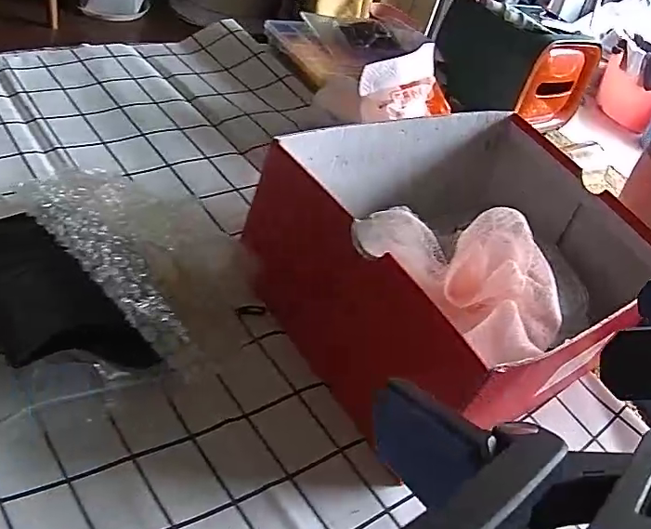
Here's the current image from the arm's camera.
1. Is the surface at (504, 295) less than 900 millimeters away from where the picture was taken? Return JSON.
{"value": true}
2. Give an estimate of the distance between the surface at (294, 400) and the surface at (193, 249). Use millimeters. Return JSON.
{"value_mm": 135}
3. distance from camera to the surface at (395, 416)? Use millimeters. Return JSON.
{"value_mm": 131}
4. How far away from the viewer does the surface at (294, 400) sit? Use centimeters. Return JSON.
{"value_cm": 41.6}
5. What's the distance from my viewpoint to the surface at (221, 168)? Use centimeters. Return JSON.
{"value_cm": 57.2}
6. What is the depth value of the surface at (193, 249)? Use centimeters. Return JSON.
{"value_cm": 48.1}
